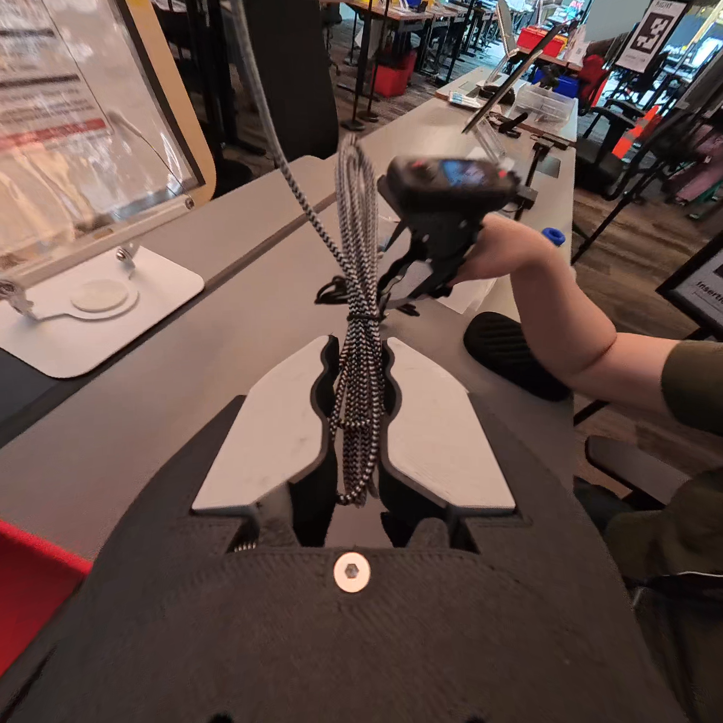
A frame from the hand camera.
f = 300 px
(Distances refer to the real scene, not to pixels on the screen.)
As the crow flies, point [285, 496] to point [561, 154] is 190.1 cm.
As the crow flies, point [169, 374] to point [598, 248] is 310.9 cm.
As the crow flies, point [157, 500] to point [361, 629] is 4.9 cm.
